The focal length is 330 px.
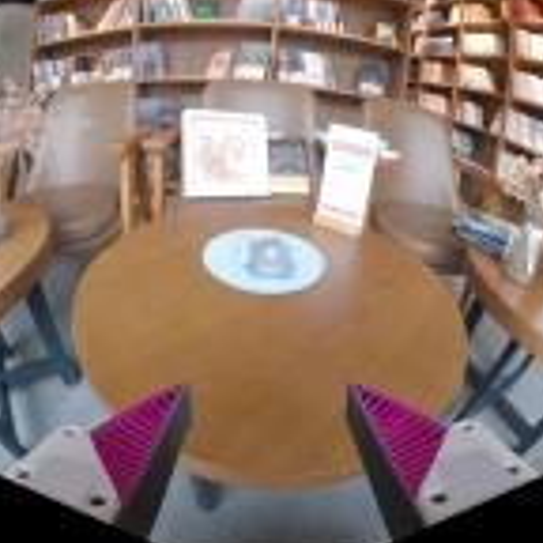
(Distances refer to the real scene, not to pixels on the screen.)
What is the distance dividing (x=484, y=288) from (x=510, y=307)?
0.08 m

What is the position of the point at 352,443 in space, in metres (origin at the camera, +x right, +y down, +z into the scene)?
(0.078, 0.166, 0.281)

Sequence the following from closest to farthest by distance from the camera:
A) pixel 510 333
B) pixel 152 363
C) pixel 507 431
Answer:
pixel 152 363, pixel 510 333, pixel 507 431

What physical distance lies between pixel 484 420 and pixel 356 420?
1.06m

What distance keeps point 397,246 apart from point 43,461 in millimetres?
676

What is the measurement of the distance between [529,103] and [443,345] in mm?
2410

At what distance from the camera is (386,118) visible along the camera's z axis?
47.11 inches

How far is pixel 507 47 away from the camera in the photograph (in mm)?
1680

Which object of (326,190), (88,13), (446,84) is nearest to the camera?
(326,190)

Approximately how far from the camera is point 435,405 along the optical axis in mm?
320

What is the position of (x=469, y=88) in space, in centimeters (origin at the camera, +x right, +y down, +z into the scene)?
(178.5, -163.0, 221.8)

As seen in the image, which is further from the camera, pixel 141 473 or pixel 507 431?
pixel 507 431

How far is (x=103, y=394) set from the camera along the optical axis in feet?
0.96

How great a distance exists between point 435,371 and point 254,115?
971 mm

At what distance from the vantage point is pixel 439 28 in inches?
94.16

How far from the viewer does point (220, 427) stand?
28.5cm

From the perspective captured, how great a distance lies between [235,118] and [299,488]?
1037mm

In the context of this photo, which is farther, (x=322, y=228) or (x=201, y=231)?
(x=322, y=228)

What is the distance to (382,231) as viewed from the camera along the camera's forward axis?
3.273 ft

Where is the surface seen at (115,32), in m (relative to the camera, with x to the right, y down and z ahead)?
(-1.002, -1.516, 1.493)

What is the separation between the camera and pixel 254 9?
1.50 metres

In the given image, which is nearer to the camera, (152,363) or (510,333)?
(152,363)

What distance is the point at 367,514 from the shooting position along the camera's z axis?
0.61 metres
